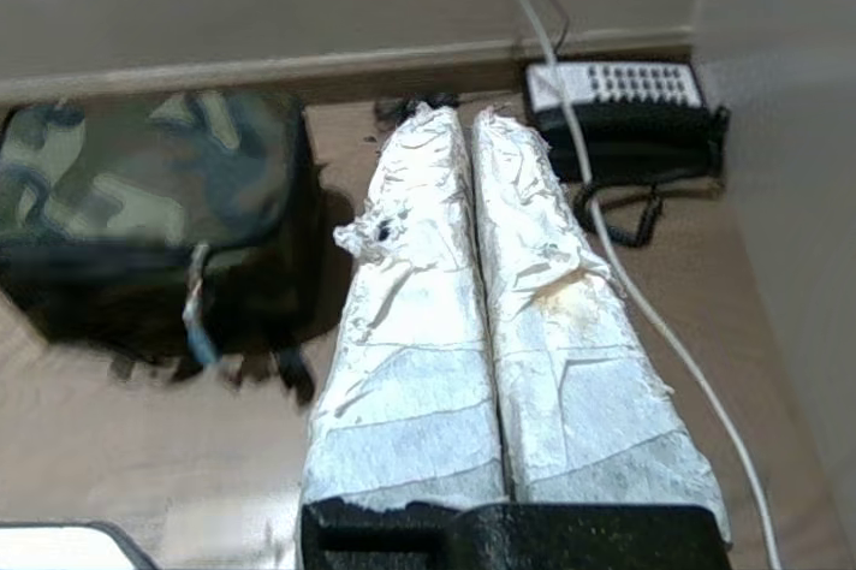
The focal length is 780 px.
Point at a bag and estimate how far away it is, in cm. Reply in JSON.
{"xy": [147, 195], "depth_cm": 71.7}
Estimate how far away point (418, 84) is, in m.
0.98
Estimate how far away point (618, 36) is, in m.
0.94
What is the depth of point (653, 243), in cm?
83.6
